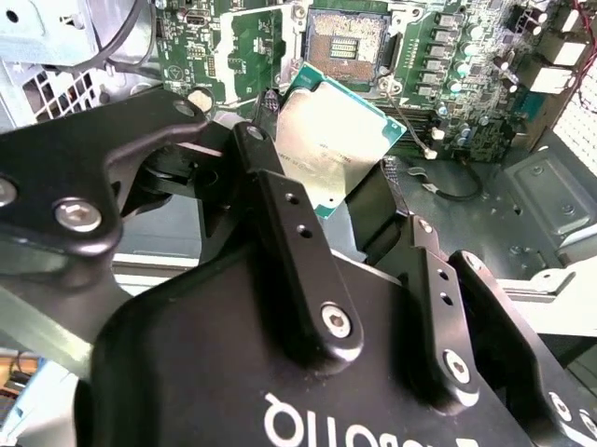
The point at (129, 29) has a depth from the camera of 9 inches.
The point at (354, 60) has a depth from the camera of 11 inches.
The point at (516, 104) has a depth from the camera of 12 inches.
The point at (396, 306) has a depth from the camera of 4 inches.
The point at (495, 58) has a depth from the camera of 11 inches.
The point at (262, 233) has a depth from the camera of 3 inches.
